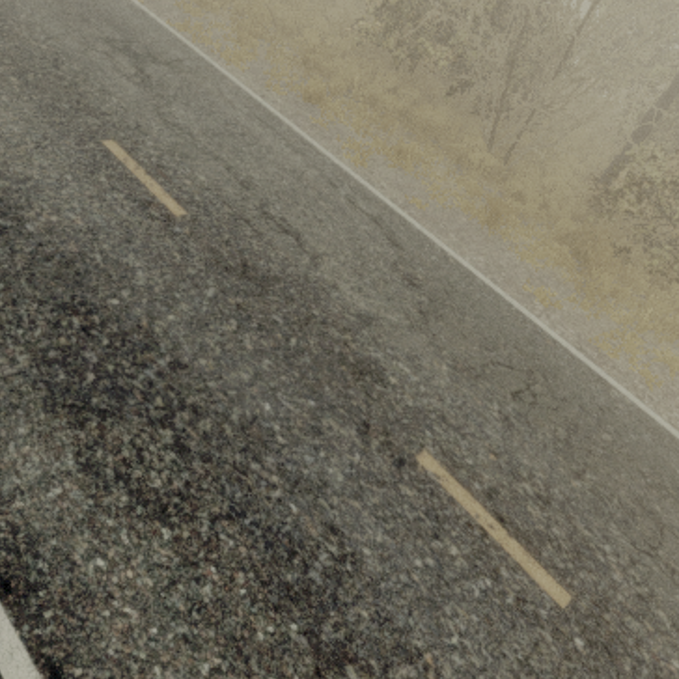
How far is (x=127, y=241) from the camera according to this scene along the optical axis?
6655 millimetres

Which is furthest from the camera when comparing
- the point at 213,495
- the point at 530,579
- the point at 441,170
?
the point at 441,170

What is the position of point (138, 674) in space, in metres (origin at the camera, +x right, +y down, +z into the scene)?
(-1.30, 2.16, 3.92)

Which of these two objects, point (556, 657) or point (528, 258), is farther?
point (528, 258)

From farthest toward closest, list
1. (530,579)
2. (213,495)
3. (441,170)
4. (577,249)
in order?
(441,170) → (577,249) → (530,579) → (213,495)

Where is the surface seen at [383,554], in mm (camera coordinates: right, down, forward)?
(356, 1777, 5040)

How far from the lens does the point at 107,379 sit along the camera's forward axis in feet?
17.5

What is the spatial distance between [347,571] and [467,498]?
1497 millimetres

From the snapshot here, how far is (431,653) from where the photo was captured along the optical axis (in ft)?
15.1

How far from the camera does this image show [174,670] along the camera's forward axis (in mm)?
3992

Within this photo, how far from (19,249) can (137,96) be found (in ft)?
13.7

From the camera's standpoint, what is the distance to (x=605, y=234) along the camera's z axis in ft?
34.6

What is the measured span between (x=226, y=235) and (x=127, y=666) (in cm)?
483

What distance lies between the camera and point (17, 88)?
26.5ft

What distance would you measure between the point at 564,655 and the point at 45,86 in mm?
9300

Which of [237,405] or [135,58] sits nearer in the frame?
[237,405]

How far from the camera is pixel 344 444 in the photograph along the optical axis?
570 cm

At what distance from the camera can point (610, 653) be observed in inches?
202

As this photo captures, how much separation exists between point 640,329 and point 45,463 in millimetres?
8739

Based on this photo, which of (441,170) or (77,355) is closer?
(77,355)

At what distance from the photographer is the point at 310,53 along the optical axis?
43.7ft

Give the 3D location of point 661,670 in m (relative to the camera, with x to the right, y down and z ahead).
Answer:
(2.68, 2.76, 5.19)

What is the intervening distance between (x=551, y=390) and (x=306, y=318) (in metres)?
3.19
